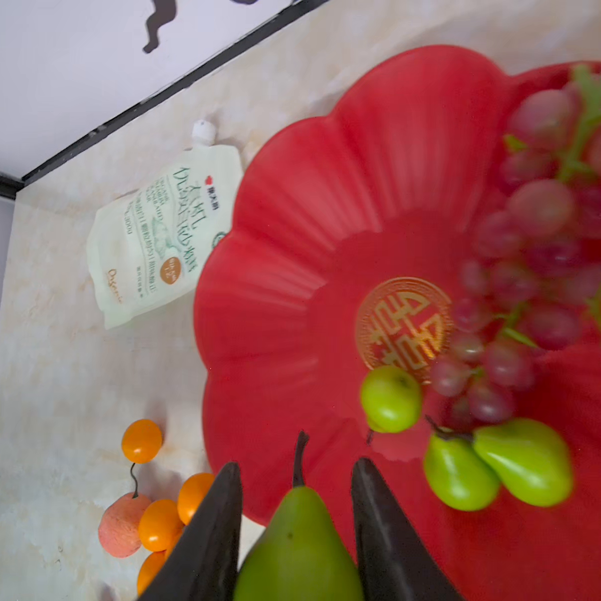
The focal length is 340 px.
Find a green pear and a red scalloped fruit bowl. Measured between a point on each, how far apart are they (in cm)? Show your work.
Green pear: pixel (522, 447), depth: about 13.5 cm
Red scalloped fruit bowl: pixel (368, 189), depth: about 20.9 cm
Offset across the image: about 12.6 cm
Depth offset = 20.9 - 13.5 = 7.4 cm
Total distance = sqrt(offset across the image^2 + depth offset^2) = sqrt(12.6^2 + 7.4^2) = 14.6 cm
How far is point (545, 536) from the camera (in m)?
0.134
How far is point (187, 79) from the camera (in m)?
0.391
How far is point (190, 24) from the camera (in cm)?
34.1
